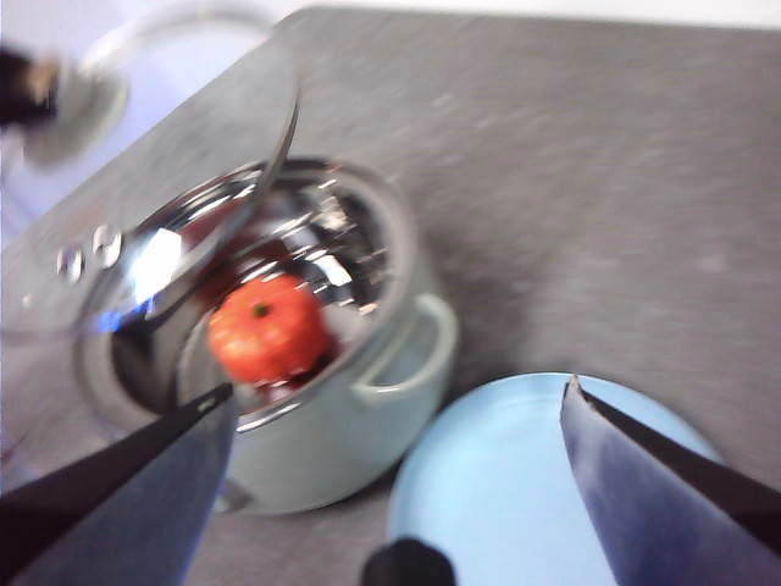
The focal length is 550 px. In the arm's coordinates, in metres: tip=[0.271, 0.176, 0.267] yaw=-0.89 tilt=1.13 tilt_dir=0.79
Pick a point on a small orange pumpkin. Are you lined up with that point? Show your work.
Small orange pumpkin: pixel (270, 327)
Where the gripper would land if it went straight down: below the picture
Gap right in the picture ≈ -0.119 m
Gap up in the picture ≈ 0.157 m
Picture right, in the arm's axes = (cos(yaw), sin(yaw)) = (cos(-0.89), sin(-0.89)) = (0.629, -0.777)
Picture up, in the arm's axes = (-sin(yaw), cos(yaw)) = (0.777, 0.629)
Move = gap right * picture right + gap up * picture up = -0.119 * (0.629, -0.777) + 0.157 * (0.777, 0.629) = (0.047, 0.191) m
Target = tip + move = (0.271, 0.176) + (0.047, 0.191) = (0.318, 0.367) m
Distance to move = sqrt(0.047^2 + 0.191^2) = 0.197 m
Lined up (within 0.02 m)? 0.197 >= 0.02, so no
